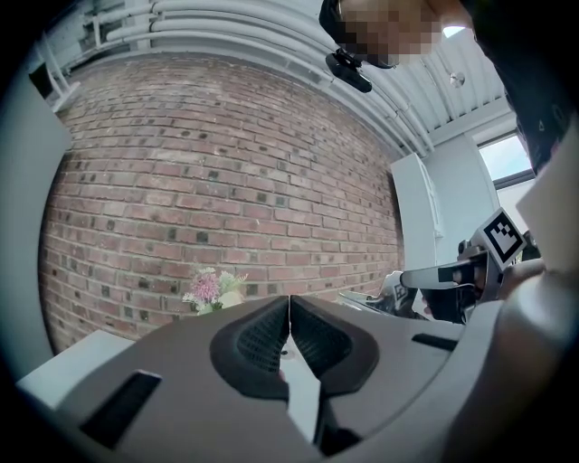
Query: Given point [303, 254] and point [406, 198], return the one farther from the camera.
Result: point [406, 198]
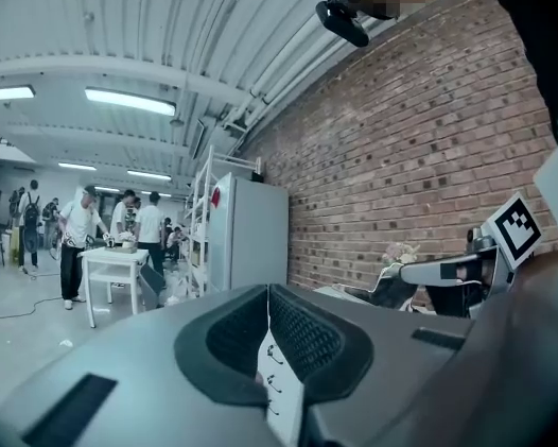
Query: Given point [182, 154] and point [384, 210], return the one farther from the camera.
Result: point [182, 154]
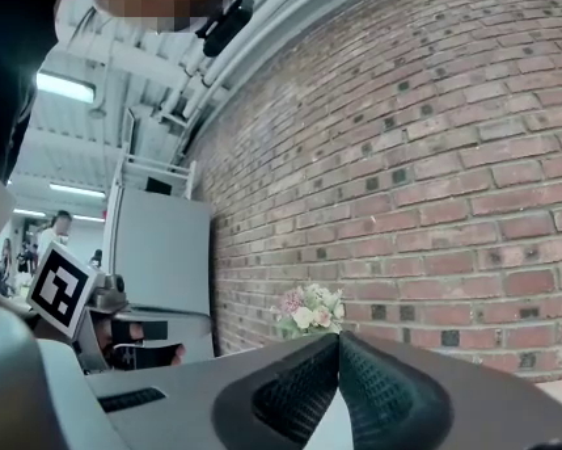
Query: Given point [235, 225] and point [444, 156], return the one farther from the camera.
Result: point [235, 225]
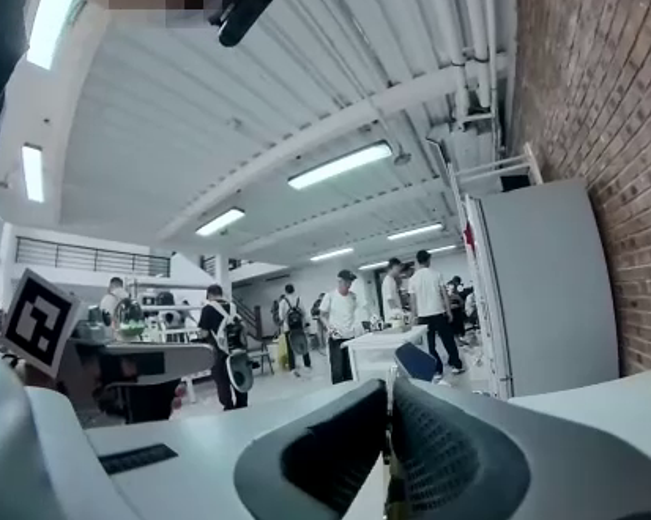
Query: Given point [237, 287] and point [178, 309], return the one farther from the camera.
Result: point [237, 287]
